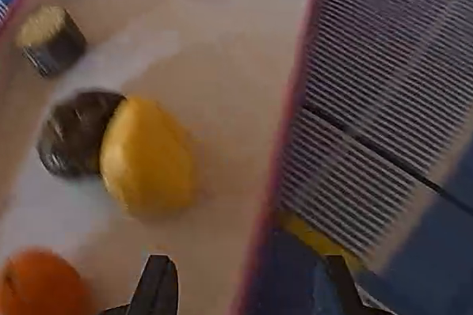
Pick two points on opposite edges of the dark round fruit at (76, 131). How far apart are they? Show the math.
Real span ≈ 4.3 cm
Endpoints: (60, 178), (92, 89)
Span in the image = sqrt((92 - 60)^2 + (178 - 89)^2) = 95 px
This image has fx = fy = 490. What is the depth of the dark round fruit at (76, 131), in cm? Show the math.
Depth = focal length * real span / span in the image = 490 * 4.3 / 95 = 22.2 cm
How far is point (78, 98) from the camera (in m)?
0.218
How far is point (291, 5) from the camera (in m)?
0.246
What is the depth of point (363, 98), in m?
0.215
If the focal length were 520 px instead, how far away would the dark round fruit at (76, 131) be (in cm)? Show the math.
Depth = focal length * real span / span in the image = 520 * 4.3 / 95 = 23.5 cm
